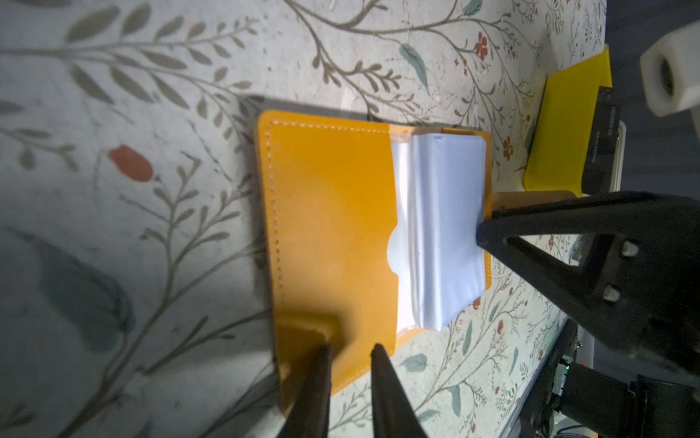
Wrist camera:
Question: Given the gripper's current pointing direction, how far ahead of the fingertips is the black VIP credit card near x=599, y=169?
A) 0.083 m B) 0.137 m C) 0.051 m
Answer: B

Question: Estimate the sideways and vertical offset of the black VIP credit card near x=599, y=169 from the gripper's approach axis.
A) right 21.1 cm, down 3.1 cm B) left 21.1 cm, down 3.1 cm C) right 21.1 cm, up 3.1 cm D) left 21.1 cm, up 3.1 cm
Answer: C

